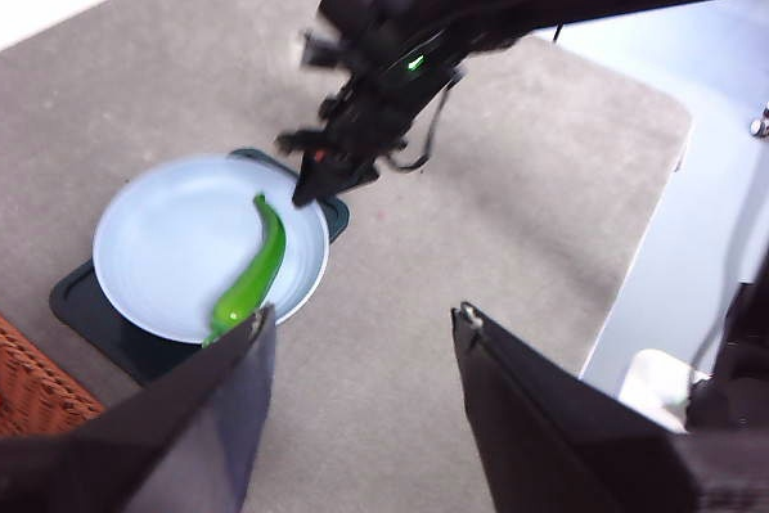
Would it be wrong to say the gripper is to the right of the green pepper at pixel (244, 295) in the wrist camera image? no
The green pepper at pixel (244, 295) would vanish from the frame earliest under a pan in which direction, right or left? right
